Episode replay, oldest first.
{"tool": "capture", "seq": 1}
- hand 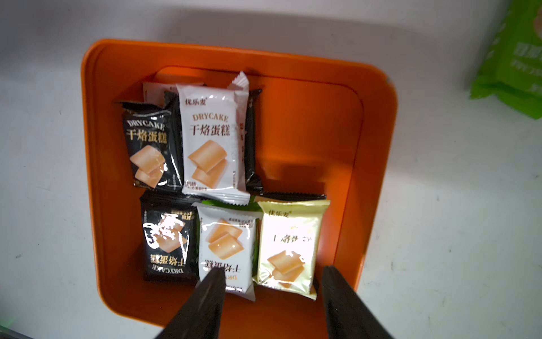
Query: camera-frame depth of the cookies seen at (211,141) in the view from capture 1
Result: 13.8 centimetres
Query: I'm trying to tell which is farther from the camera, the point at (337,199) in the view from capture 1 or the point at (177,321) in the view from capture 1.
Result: the point at (337,199) in the view from capture 1
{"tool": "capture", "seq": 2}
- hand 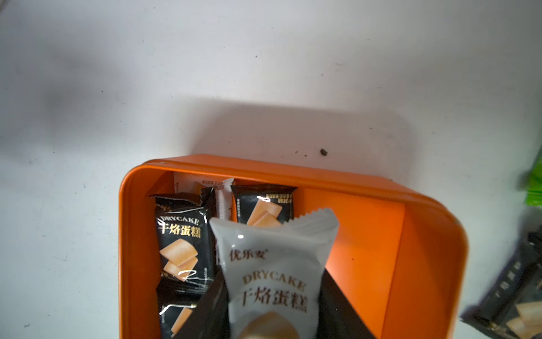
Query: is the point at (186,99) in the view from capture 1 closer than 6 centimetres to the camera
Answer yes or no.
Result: no
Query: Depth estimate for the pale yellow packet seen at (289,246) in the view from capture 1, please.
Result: 14.5 centimetres
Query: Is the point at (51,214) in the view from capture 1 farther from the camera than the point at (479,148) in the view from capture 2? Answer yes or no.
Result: yes
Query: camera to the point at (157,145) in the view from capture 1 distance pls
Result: 14.3 centimetres
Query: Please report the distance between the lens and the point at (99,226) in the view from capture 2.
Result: 18.2 centimetres
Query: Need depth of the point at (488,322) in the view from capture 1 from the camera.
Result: 17.0 centimetres
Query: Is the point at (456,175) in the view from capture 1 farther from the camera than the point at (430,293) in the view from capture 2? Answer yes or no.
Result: yes
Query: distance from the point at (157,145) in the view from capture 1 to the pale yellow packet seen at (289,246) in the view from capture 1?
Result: 12.2 centimetres
